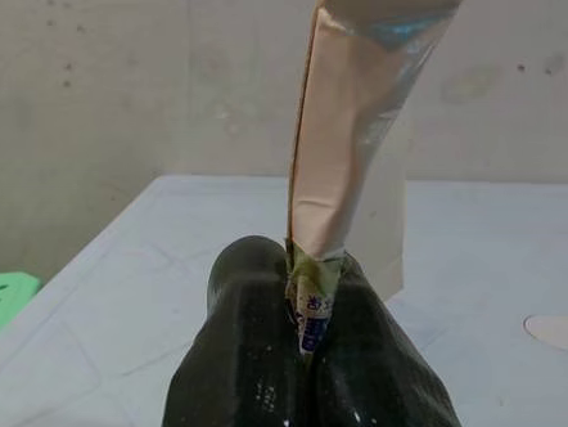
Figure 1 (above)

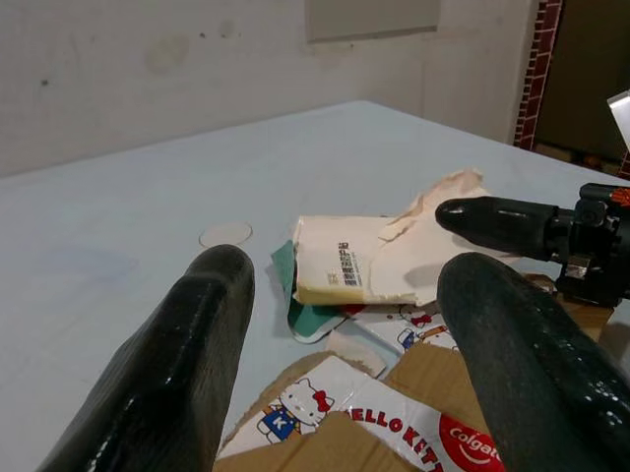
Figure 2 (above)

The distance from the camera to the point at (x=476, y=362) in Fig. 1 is 328 mm.
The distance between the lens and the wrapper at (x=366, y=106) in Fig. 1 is 60 mm.
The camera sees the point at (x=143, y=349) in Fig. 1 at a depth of 325 mm.
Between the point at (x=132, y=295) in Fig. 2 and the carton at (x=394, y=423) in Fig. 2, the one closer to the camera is the carton at (x=394, y=423) in Fig. 2.
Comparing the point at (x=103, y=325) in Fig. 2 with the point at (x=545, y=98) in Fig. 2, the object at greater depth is the point at (x=545, y=98) in Fig. 2.
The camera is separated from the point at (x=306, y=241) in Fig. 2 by 293 mm.
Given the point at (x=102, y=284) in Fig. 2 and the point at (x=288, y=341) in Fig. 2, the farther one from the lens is the point at (x=102, y=284) in Fig. 2.
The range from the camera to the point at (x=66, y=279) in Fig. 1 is 421 mm.
